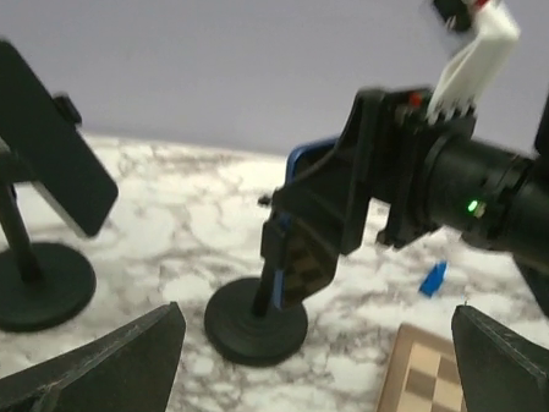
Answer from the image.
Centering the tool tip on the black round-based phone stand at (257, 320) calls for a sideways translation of 8 cm to the left.
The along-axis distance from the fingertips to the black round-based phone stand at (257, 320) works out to 19 cm.
